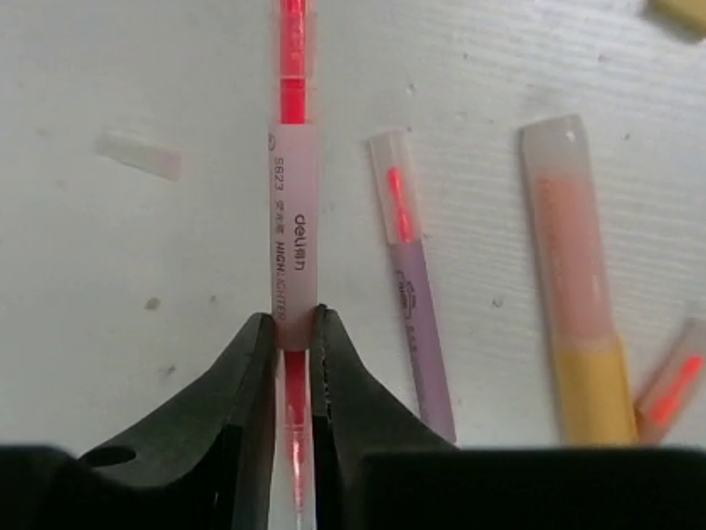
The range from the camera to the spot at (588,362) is 23cm.
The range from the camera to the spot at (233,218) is 25cm.
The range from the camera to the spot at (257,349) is 12cm.
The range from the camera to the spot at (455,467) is 3cm.
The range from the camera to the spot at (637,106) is 23cm.
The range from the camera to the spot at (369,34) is 23cm.
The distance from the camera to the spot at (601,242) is 23cm.
